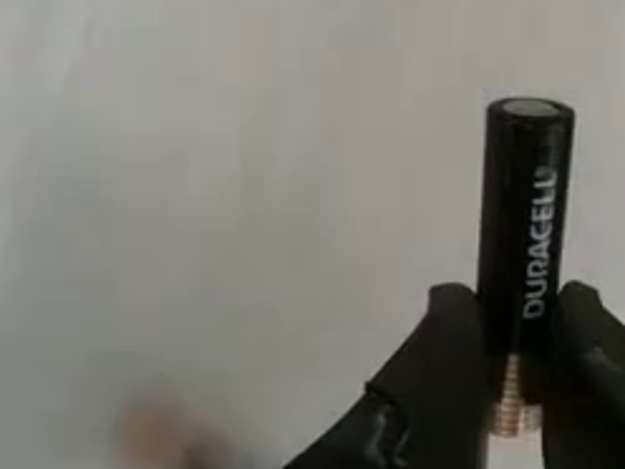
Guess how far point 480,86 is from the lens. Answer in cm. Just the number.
18.5
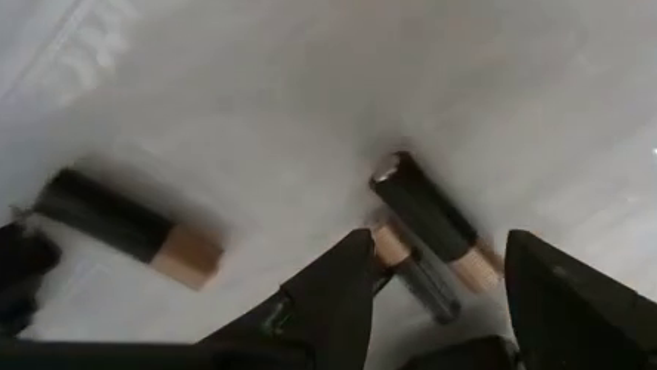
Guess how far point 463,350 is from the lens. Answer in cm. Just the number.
16.0
